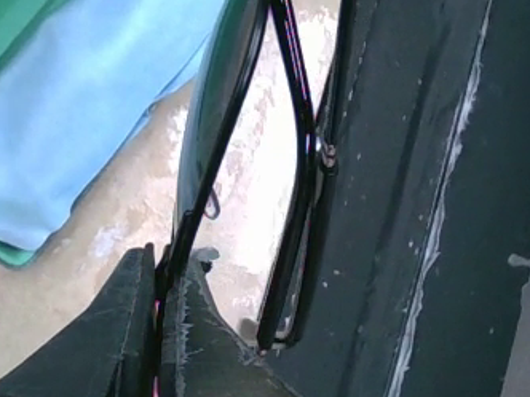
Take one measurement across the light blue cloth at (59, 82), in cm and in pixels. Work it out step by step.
Physical size ≈ 5.9 cm
Edge pixels: (21, 44), (122, 144)
Size in the image = √((122 - 21)² + (144 - 44)²) = 142 px
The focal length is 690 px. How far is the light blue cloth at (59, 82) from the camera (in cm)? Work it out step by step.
Distance from the camera = focal length × physical size / size in the image = 690 × 5.9 / 142 = 28.7 cm
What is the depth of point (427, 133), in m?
0.311
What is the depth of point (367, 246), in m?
0.302
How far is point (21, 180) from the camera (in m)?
0.274
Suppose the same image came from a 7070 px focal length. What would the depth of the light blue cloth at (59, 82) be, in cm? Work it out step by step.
Distance from the camera = focal length × physical size / size in the image = 7070 × 5.9 / 142 = 293.8 cm
